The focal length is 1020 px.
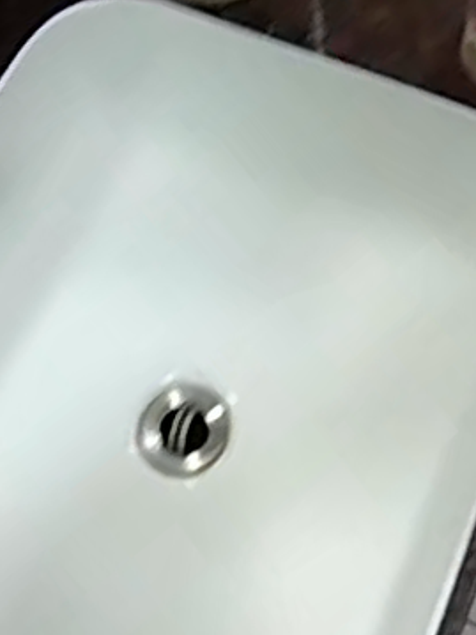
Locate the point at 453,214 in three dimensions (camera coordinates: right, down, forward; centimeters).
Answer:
(14.2, -6.8, 66.1)

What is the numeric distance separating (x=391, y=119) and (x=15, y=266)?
0.280m

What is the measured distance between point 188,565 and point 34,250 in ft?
0.785

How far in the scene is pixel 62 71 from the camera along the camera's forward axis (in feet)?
2.334

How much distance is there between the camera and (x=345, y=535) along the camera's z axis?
675 mm

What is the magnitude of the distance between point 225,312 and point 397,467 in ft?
0.528

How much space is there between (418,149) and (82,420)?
0.294 m

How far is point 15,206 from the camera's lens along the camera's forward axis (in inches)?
28.48

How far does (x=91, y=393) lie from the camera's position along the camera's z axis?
0.724 metres

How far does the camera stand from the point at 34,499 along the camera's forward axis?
27.55 inches

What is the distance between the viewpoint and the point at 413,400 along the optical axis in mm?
680

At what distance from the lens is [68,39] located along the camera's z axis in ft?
2.317

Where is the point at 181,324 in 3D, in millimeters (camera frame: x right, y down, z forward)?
(-40, 4, 732)

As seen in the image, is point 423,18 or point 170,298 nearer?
point 170,298

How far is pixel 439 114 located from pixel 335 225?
0.350 ft

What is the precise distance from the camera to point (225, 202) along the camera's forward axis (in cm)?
71.8

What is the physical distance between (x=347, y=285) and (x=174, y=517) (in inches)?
7.64

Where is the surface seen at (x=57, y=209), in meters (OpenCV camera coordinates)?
(-0.127, -0.077, 0.726)

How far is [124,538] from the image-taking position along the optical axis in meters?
0.697

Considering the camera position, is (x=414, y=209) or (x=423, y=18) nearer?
(x=414, y=209)
